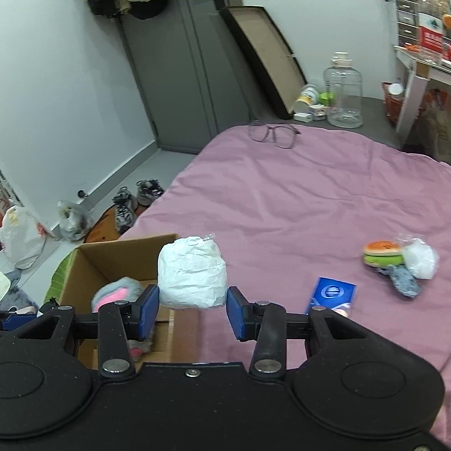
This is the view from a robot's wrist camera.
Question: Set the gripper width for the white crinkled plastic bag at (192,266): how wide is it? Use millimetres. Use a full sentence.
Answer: The physical width of the white crinkled plastic bag at (192,266) comes out to 37 mm.

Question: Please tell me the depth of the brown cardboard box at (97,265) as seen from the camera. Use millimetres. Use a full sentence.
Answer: Along the camera's viewing axis, the brown cardboard box at (97,265) is 370 mm out.

